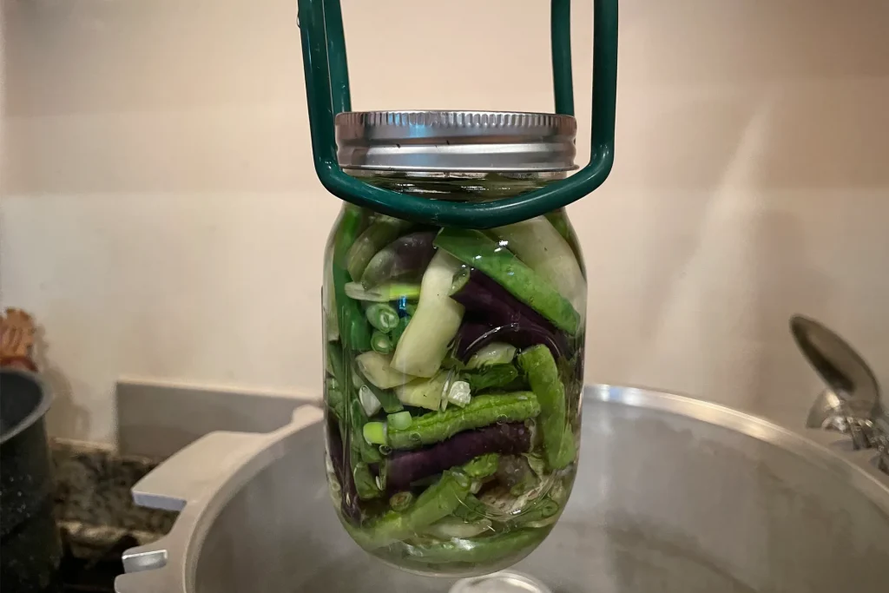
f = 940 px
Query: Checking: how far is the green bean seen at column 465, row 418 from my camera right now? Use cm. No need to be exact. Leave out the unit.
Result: 28
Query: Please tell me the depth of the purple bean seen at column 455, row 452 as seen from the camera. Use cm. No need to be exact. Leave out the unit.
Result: 28
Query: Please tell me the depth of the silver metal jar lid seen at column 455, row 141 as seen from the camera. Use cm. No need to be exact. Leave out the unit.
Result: 27
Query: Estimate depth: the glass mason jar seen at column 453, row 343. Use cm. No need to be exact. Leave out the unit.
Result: 28
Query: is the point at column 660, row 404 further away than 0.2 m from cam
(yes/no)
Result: Yes
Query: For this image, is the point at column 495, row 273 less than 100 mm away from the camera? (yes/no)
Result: No
